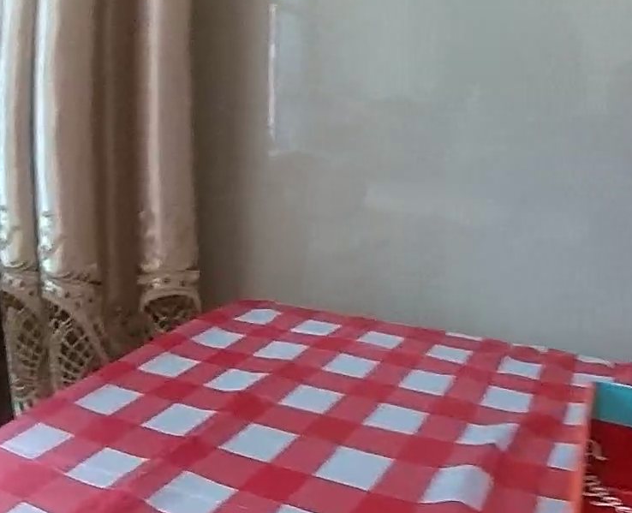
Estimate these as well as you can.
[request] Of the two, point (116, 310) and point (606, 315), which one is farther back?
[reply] point (116, 310)
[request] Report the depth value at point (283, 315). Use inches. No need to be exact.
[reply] 22
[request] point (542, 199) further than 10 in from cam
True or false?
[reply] true
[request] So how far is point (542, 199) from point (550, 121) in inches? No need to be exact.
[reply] 3
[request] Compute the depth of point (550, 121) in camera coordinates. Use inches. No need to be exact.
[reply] 20
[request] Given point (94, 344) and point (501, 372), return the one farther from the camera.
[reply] point (94, 344)
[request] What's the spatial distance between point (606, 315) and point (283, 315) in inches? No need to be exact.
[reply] 11
